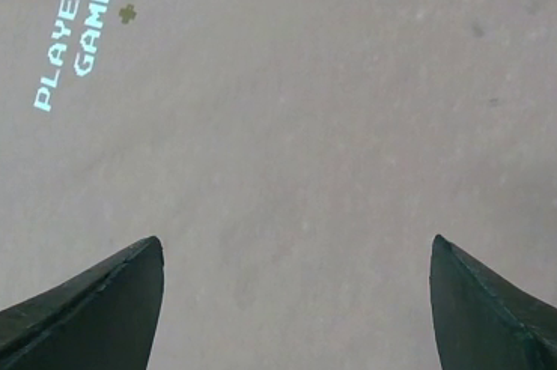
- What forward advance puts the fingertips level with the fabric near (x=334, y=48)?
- ~0.143 m
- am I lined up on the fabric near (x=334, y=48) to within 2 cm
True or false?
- False
